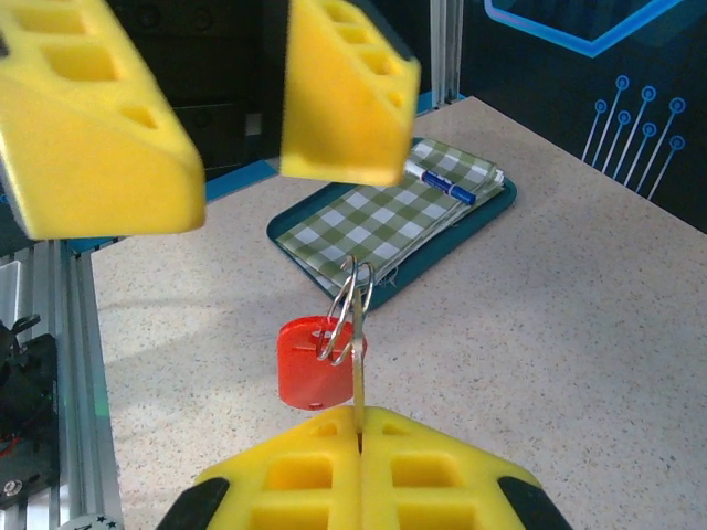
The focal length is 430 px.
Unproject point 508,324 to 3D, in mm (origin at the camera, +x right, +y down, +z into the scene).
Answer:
(168, 60, 472)

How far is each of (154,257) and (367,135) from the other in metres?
0.588

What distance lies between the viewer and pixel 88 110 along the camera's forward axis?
6.8 cm

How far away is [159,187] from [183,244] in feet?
1.964

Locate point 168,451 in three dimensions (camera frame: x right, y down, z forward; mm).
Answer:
(-186, 181, 427)

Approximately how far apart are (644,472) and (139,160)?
444mm

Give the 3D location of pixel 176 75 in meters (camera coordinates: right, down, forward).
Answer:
(-0.055, -0.060, 0.133)

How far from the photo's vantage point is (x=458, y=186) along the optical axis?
0.620m

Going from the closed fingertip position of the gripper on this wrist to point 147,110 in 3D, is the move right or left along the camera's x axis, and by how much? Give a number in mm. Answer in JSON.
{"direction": "left", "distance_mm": 37}

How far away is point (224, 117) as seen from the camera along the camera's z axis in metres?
0.147

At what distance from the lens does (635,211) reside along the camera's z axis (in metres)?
0.554

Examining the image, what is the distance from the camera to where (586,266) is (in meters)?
0.508

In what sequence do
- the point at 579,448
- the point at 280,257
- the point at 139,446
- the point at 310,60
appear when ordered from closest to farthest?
the point at 310,60 < the point at 579,448 < the point at 139,446 < the point at 280,257

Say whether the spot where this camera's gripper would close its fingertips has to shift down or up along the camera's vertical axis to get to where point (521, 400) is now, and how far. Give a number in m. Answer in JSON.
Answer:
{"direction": "down", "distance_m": 0.092}

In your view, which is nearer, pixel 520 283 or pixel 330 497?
pixel 330 497

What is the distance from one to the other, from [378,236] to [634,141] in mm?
351

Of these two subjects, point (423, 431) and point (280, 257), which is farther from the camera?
point (280, 257)

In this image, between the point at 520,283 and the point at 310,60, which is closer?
the point at 310,60

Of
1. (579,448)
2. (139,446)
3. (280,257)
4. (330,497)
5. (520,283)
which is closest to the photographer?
(330,497)

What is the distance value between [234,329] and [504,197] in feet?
1.302

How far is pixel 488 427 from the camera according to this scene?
0.402 m

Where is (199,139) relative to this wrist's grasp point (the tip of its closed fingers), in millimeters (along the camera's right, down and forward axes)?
(-54, -79, 54)

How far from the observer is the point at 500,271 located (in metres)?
0.521

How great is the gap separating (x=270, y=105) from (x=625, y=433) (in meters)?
0.412

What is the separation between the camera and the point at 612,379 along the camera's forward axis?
416 mm

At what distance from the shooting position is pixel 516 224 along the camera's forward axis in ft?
1.865

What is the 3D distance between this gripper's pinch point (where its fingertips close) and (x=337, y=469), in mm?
27
